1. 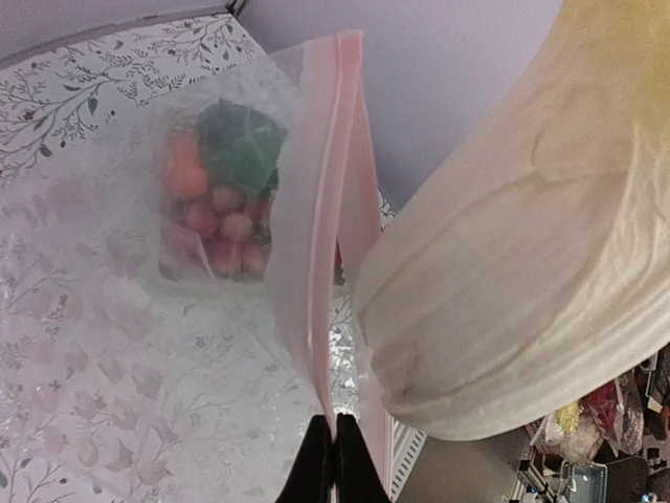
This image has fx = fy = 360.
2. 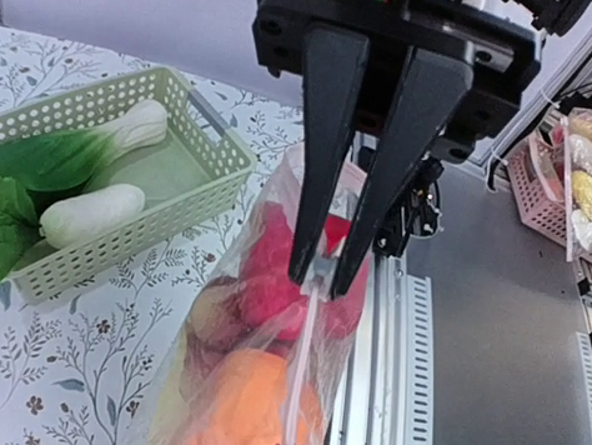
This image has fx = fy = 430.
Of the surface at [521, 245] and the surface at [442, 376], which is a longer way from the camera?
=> The surface at [521, 245]
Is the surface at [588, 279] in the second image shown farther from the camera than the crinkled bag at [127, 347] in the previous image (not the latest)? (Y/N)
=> Y
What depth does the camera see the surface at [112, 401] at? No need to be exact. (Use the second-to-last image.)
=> Roughly 29 cm
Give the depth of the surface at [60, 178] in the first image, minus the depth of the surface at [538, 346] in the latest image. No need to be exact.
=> -24 cm
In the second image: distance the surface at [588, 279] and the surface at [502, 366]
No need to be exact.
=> Roughly 33 cm
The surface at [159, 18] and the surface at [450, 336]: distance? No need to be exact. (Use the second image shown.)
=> Roughly 67 cm
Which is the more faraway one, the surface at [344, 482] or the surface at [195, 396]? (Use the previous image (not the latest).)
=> The surface at [195, 396]
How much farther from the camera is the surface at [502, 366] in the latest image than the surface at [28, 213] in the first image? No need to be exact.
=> 23 cm
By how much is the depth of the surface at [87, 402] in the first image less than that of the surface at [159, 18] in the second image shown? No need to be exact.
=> 37 cm
